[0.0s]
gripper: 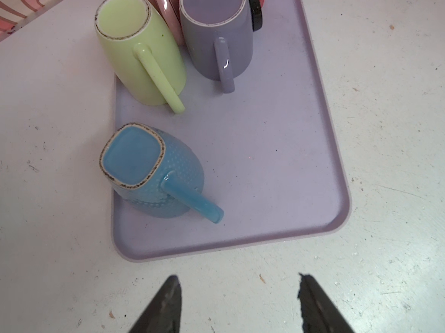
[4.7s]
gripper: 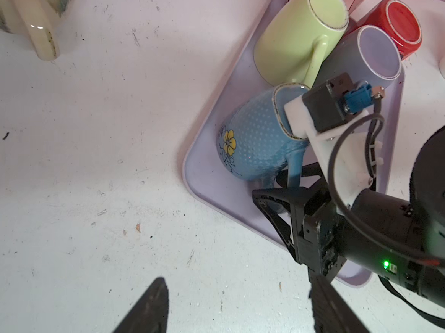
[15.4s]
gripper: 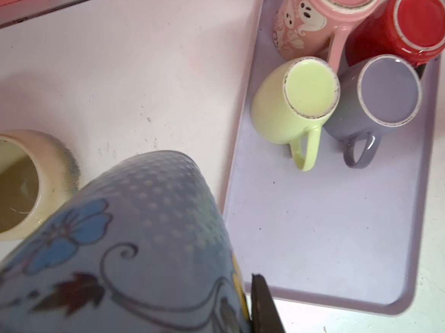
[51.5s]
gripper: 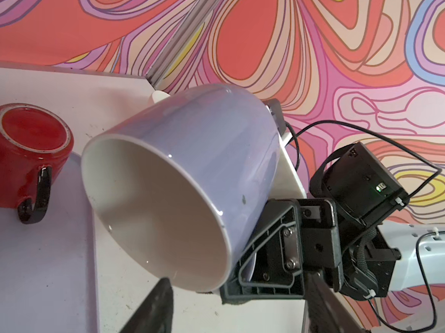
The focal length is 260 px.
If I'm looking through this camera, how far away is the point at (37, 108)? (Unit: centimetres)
approximately 32.4 centimeters
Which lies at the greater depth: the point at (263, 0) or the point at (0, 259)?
the point at (263, 0)
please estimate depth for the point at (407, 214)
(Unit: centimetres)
approximately 62.7 centimeters
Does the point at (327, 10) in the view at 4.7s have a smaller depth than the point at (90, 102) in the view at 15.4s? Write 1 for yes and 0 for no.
1
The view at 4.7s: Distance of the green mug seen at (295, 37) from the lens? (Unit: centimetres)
approximately 27.2 centimeters
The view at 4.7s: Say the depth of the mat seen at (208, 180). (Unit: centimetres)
approximately 28.6 centimeters
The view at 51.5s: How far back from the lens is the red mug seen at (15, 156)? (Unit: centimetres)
approximately 28.2 centimeters
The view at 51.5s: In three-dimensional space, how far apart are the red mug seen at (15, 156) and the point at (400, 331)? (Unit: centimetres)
approximately 54.8 centimeters
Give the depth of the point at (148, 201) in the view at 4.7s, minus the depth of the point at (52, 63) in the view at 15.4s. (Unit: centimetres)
-6.4 centimeters
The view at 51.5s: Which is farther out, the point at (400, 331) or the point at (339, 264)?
the point at (400, 331)
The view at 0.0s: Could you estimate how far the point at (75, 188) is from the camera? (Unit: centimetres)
approximately 33.2 centimeters
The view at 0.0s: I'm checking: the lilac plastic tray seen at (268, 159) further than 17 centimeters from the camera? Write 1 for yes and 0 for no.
1
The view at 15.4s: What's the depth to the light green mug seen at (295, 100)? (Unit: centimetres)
approximately 23.2 centimeters
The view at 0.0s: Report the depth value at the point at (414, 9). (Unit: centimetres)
approximately 33.3 centimeters
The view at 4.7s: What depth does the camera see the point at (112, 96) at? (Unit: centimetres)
approximately 27.5 centimeters
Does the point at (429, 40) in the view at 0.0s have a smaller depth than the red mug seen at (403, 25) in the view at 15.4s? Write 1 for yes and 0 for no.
0
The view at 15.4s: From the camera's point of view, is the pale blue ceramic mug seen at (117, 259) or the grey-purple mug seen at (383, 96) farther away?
the grey-purple mug
